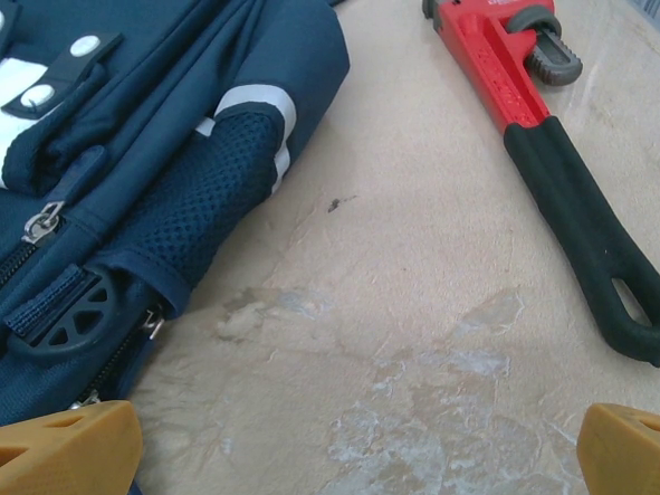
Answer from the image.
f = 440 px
Where's the silver zipper slider at [42, 224] relative to the claw, left or right? Answer in a sentence.
To line up with the silver zipper slider at [42, 224], the gripper must shift left.
For the bag at [154, 117], give the up-or-down offset from the gripper's boresight in the wrist image. A rough figure will do. Answer in a sentence.
In the gripper's frame, the bag at [154, 117] sits relative to its pointing line, up or down, at 46 millimetres up.
What is the up/down distance the TCP must travel in the tool frame to align with the silver zipper slider at [42, 224]? A rough figure will do. Answer in a sentence.
Seen from the wrist camera, the silver zipper slider at [42, 224] sits off the gripper axis vertically, at 18 millimetres up.
lateral offset of the bag at [154, 117] from the gripper fingers? A rough figure will do. Answer in a sentence.
The left-right offset of the bag at [154, 117] with respect to the end effector is 84 millimetres left.
